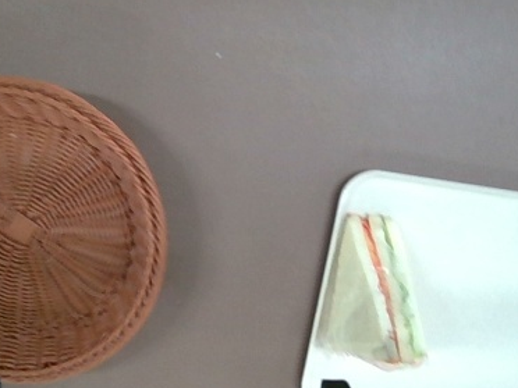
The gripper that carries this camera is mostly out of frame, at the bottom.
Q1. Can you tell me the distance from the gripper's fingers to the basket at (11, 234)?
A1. roughly 41.7 cm

